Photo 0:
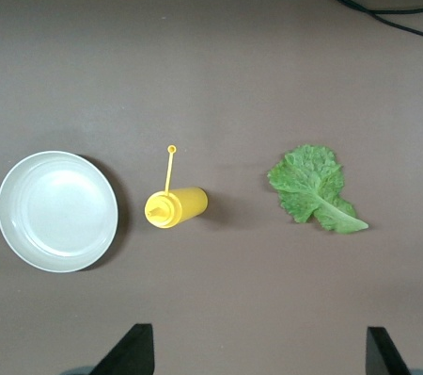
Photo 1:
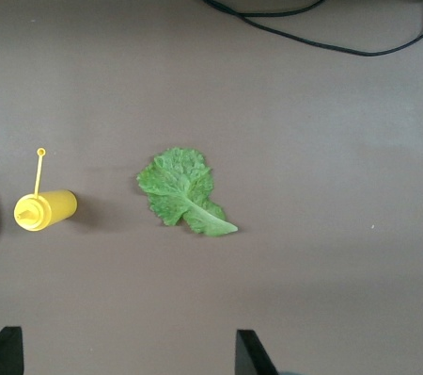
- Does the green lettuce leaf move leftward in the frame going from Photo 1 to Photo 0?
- No.
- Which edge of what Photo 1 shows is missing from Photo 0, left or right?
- Right.
